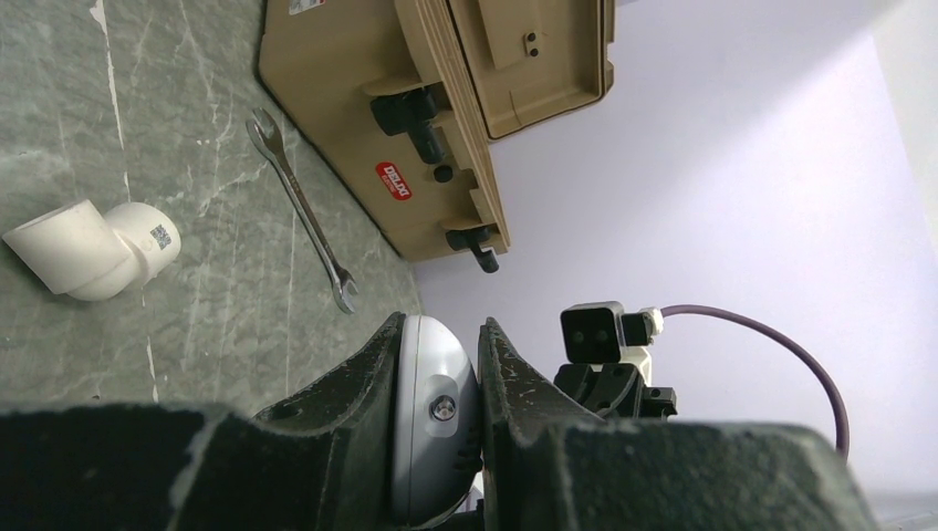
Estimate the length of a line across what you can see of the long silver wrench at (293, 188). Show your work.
Real span ~ 21.2 cm
Opposite edges: (253, 112), (350, 297)
Span in the image = sqrt((350 - 253)**2 + (297 - 112)**2) = 209 px
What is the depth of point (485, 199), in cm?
61.6
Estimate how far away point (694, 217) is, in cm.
81.5
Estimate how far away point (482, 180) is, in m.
0.589
